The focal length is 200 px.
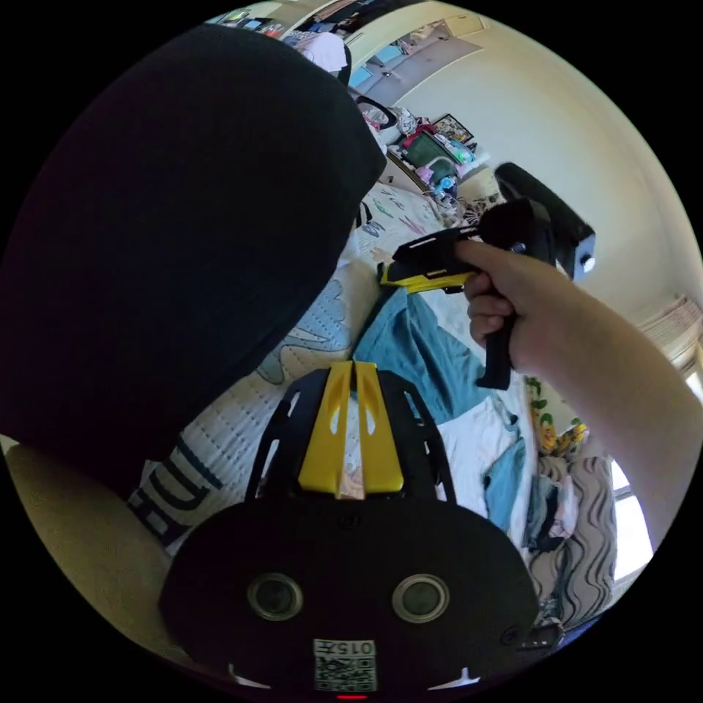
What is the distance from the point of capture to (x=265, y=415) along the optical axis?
13.1cm

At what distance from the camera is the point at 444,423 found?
263 mm

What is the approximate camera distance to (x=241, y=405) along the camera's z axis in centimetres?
12.3

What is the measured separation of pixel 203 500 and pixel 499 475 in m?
0.489

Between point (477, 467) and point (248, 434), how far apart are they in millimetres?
361

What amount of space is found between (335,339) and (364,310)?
0.209 feet

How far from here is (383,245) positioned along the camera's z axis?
341 mm

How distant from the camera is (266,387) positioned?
138 millimetres

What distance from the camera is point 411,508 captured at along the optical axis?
48 mm

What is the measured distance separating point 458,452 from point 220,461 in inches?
11.86

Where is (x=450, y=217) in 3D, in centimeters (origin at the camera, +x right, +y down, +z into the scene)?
(62.5, -93.7, 109.9)

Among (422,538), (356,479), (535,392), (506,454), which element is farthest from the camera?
(535,392)

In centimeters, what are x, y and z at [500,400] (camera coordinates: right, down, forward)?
(39.0, 11.5, 47.4)

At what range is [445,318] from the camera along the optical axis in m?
0.392

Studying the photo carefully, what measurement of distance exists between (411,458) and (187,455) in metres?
0.126

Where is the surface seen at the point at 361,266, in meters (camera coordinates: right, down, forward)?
(0.006, -0.128, 0.269)

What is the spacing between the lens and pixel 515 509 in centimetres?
40.4

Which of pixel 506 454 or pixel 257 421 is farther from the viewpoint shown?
pixel 506 454

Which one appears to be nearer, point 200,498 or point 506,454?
point 200,498

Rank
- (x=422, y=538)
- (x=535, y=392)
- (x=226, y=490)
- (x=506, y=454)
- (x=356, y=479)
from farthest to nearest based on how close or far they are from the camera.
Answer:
(x=535, y=392) > (x=506, y=454) > (x=356, y=479) > (x=226, y=490) > (x=422, y=538)

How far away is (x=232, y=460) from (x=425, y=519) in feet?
0.388

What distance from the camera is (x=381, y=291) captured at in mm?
273

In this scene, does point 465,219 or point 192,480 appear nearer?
point 192,480
